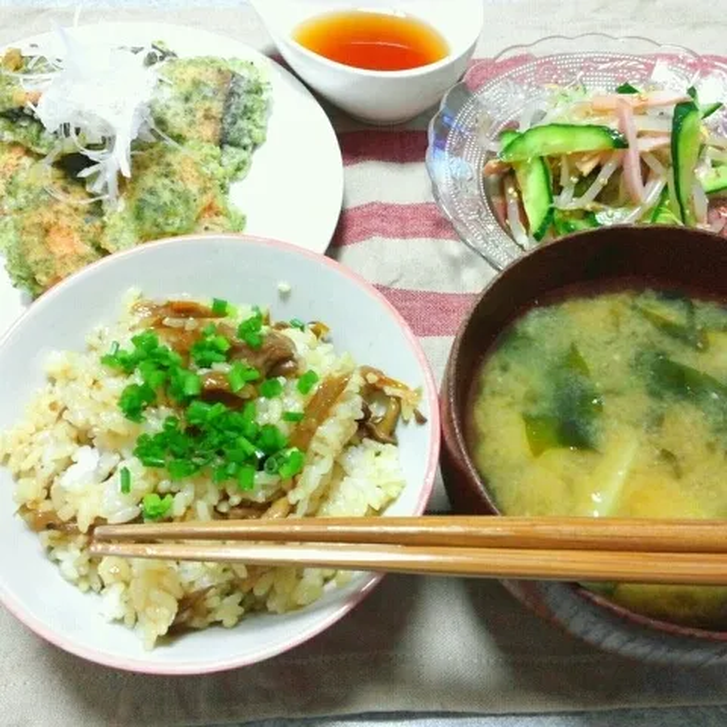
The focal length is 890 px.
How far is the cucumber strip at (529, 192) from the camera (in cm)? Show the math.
Edges: (504, 132), (540, 240)
True span: about 4.2 cm
Span in the image = sqrt((540 - 504)^2 + (240 - 132)^2) = 114 px
Depth = focal length * true span / span in the image = 890 * 4.2 / 114 = 32.8 cm
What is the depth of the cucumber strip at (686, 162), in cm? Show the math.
Edges: (687, 99), (682, 224)
True span: about 4.6 cm
Span in the image = sqrt((687 - 682)^2 + (224 - 99)^2) = 125 px
Depth = focal length * true span / span in the image = 890 * 4.6 / 125 = 32.8 cm
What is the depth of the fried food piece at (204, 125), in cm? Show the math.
Edges: (225, 59), (225, 183)
True span: about 4.9 cm
Span in the image = 183 - 59 = 124 px
Depth = focal length * true span / span in the image = 890 * 4.9 / 124 = 35.2 cm
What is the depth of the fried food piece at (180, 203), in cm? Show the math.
Edges: (104, 218), (244, 218)
True span: about 5.2 cm
Span in the image = 244 - 104 = 140 px
Depth = focal length * true span / span in the image = 890 * 5.2 / 140 = 33.1 cm
